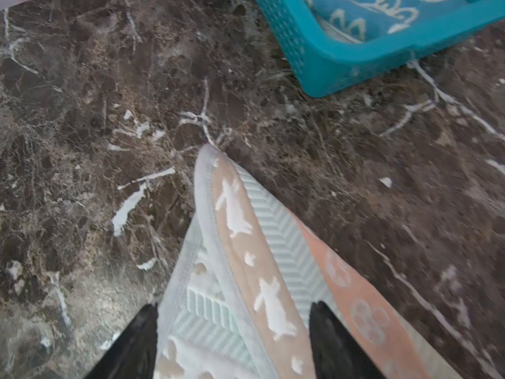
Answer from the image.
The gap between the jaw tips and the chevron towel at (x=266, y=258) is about 4.7 in.
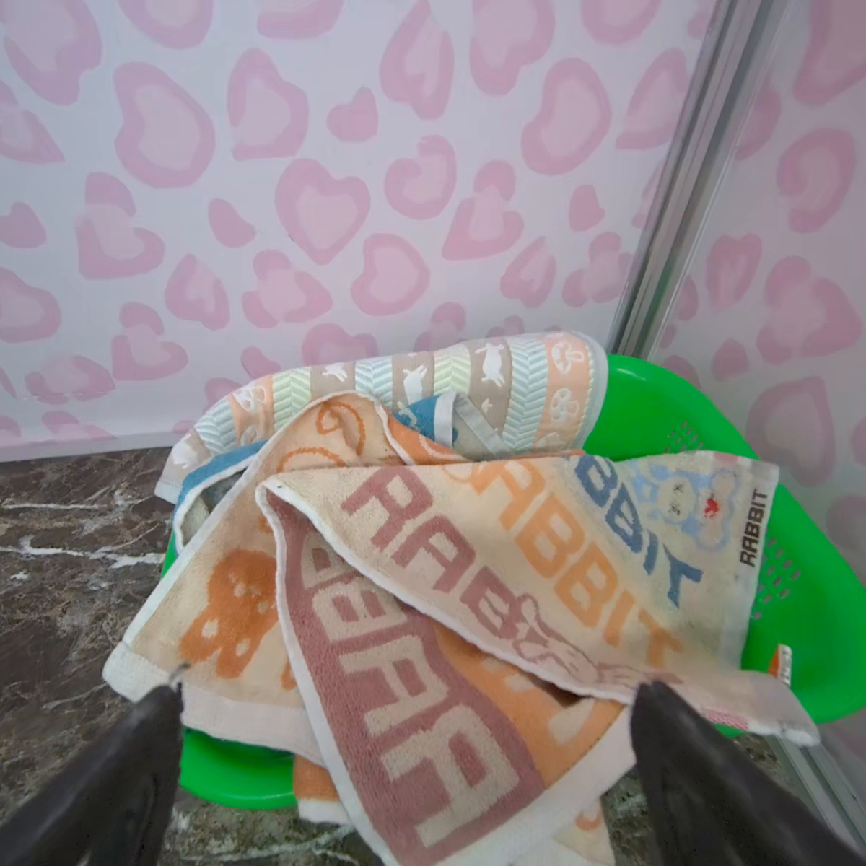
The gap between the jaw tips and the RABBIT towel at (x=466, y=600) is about 6.8 in.
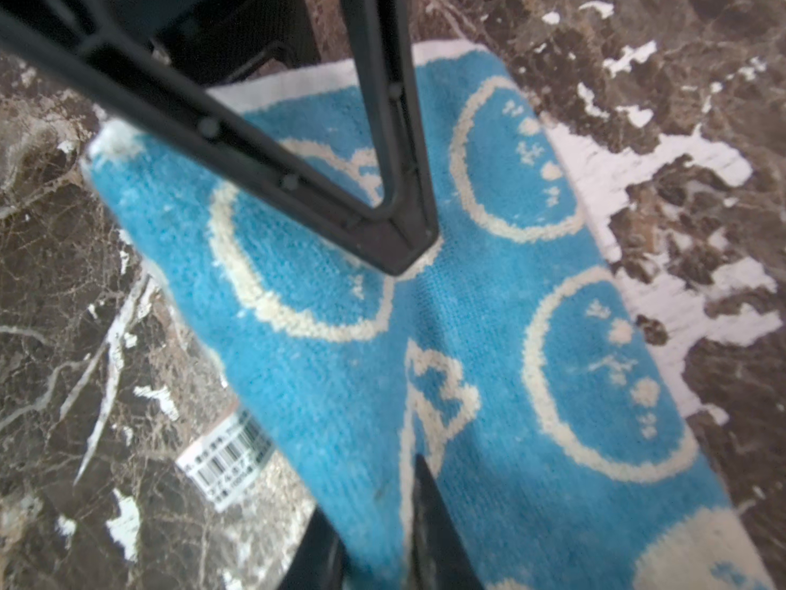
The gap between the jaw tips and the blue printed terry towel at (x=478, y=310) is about 2.0 in.
